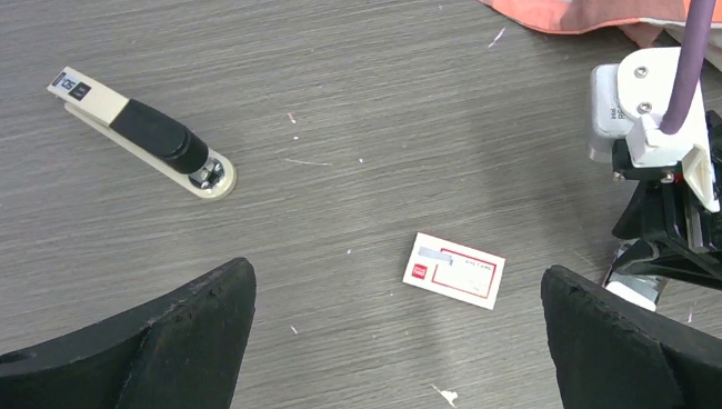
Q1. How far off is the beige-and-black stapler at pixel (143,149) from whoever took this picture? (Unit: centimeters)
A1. 32.5 cm

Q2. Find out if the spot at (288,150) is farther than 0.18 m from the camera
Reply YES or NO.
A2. YES

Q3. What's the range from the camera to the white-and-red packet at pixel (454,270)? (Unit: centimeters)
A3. 34.3 cm

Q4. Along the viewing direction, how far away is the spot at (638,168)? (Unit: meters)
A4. 0.195 m

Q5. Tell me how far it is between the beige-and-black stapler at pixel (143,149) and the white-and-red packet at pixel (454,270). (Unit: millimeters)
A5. 226 mm

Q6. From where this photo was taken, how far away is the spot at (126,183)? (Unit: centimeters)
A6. 39.1 cm

